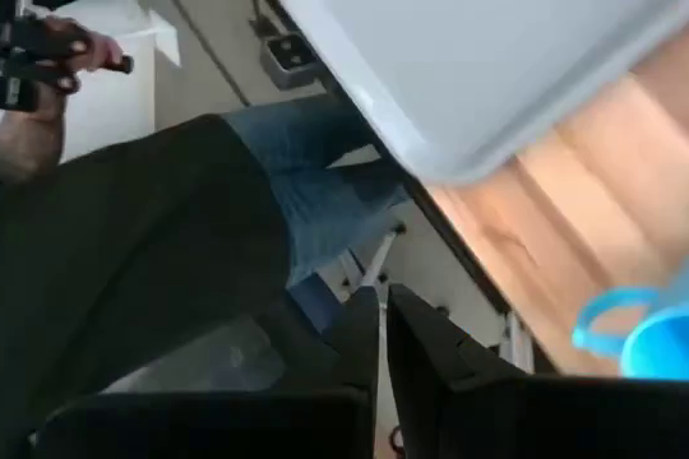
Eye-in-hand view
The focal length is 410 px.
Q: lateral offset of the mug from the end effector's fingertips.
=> 8 inches to the right
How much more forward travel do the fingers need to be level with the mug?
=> 5 inches
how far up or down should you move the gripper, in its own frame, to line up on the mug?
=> 4 inches down
